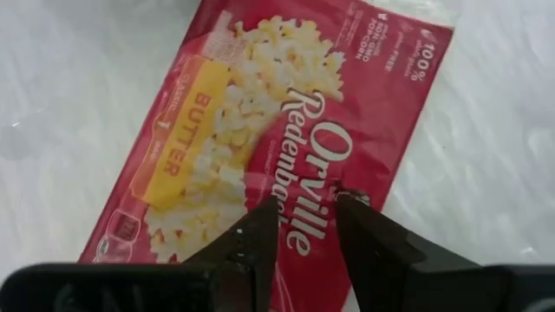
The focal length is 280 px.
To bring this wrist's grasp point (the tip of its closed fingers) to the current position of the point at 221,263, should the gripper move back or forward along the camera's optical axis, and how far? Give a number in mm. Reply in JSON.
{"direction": "back", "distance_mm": 52}

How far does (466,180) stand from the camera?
114 mm

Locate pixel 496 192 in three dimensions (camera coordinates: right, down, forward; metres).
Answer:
(0.088, 0.014, 0.112)

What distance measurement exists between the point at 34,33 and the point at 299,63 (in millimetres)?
158

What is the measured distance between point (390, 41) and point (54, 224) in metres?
0.17

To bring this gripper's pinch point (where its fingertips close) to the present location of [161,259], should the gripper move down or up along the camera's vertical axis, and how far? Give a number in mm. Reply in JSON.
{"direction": "down", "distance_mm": 22}

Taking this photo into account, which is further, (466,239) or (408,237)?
(466,239)

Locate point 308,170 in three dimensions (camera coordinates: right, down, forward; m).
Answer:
(0.012, 0.005, 0.110)

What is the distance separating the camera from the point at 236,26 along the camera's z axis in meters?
0.12

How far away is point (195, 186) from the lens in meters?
0.11

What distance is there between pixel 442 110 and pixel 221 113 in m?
0.09

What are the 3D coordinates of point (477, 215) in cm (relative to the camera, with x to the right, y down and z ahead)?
(7.9, 2.3, 11.1)

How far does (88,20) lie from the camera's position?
156 mm

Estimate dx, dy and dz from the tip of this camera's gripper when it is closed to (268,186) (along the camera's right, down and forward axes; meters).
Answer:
(-0.014, -0.007, 0.002)

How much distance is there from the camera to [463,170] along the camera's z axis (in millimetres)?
115

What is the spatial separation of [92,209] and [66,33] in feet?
0.33

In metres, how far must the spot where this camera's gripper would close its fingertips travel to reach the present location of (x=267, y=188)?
0.02

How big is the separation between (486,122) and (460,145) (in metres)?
0.01

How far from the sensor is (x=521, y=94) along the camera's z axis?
11.8cm

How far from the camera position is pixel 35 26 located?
0.524ft

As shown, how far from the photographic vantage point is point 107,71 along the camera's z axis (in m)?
0.15

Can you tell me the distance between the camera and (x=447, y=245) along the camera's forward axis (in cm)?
11.0

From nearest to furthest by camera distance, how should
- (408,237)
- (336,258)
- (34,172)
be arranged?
(408,237), (336,258), (34,172)

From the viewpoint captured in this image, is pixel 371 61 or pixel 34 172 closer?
pixel 371 61

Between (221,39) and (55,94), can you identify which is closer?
(221,39)

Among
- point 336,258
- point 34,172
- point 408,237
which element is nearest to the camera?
point 408,237

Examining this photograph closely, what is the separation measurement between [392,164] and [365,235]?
42 millimetres
